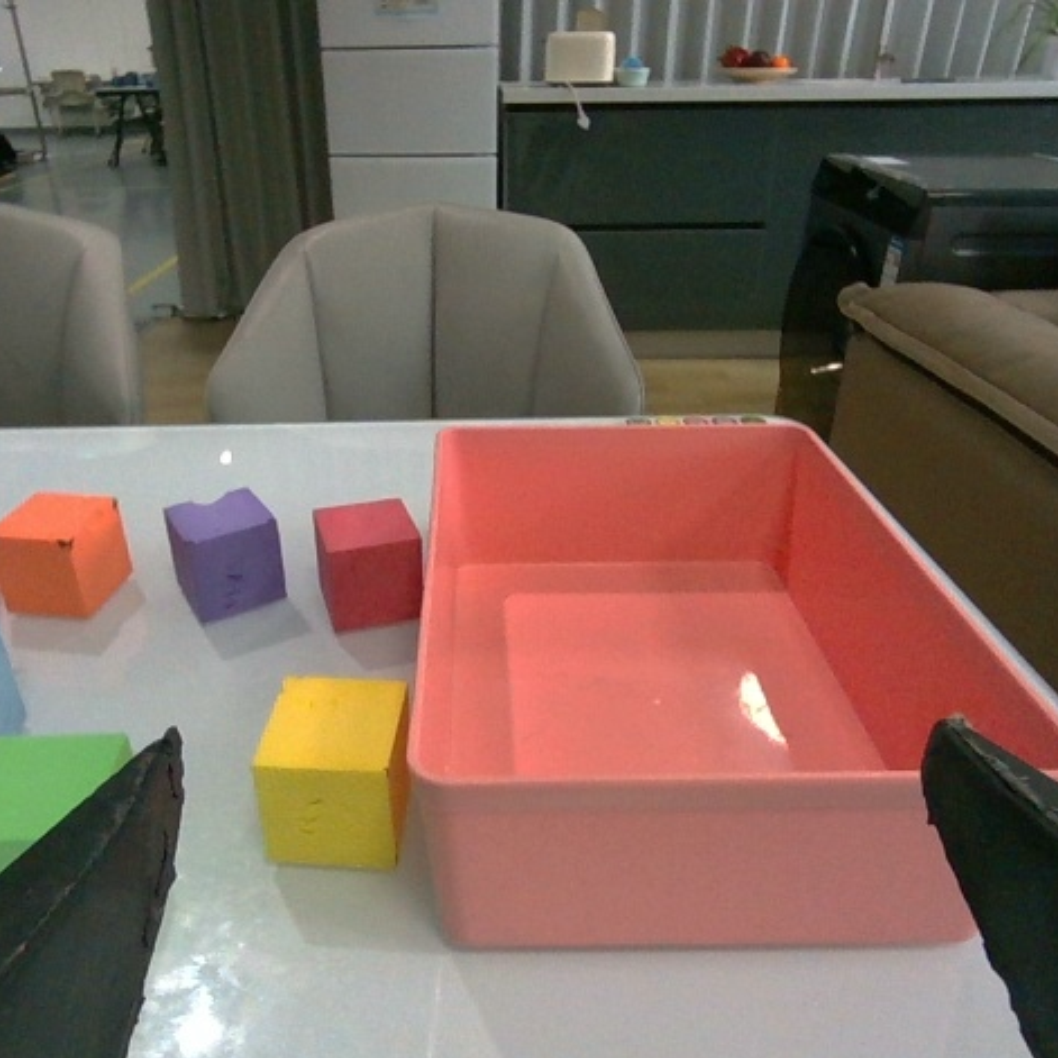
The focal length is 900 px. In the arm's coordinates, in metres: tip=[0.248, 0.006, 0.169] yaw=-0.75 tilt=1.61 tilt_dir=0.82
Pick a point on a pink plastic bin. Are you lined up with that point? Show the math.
Pink plastic bin: pixel (466, 834)
Spot straight below the gripper: below the image
Gap right in the image ≈ -0.006 m
Gap up in the image ≈ 0.166 m
Image right, in the arm's axes = (cos(yaw), sin(yaw)) = (cos(-0.75), sin(-0.75)) = (0.732, -0.682)
Image up, in the arm's axes = (-sin(yaw), cos(yaw)) = (0.682, 0.732)
Move = gap right × image right + gap up × image up = -0.006 × (0.732, -0.682) + 0.166 × (0.682, 0.732) = (0.109, 0.126) m
Goal = tip + move = (0.248, 0.006) + (0.109, 0.126) = (0.357, 0.132) m
Distance to move = √(0.109² + 0.126²) = 0.167 m
Lined up (within 0.02 m)? 0.167 ≥ 0.02, so no
